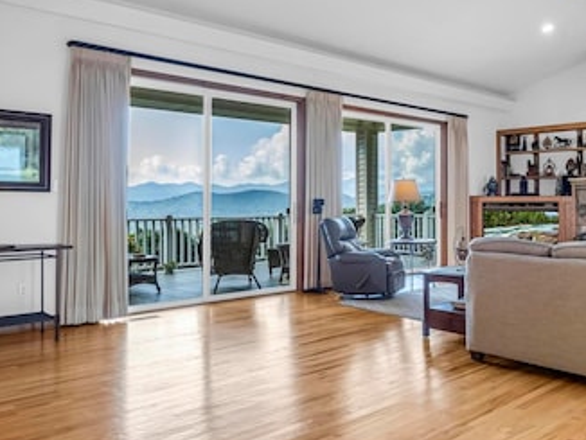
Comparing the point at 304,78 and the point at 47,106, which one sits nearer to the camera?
the point at 47,106

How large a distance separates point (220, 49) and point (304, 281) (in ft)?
9.37

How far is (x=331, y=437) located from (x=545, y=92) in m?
8.30

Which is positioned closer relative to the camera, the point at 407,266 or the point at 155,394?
the point at 155,394

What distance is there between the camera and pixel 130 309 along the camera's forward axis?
6104 millimetres

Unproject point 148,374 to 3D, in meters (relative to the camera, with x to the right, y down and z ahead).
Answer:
(-0.90, 1.00, 3.98)

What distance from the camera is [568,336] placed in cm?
332

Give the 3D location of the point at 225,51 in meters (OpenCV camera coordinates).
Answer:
(-0.69, -1.82, 6.43)

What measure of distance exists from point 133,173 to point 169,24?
60.3 inches

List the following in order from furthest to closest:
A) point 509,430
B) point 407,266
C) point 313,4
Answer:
1. point 407,266
2. point 313,4
3. point 509,430

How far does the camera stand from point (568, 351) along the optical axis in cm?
333

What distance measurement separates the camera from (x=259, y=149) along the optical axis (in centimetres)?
715

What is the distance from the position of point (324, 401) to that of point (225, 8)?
166 inches

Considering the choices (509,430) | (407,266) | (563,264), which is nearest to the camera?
(509,430)

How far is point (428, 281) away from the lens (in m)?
4.57

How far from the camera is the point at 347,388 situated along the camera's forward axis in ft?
11.4

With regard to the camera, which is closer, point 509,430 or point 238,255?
point 509,430

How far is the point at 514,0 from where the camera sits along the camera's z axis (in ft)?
21.3

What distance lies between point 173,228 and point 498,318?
4.05m

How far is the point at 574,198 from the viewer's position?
8.43 metres

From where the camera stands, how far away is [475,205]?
9.33m

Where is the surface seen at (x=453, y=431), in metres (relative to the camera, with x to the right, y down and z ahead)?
(0.78, 1.02, 2.74)

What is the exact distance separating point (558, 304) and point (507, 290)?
14.2 inches
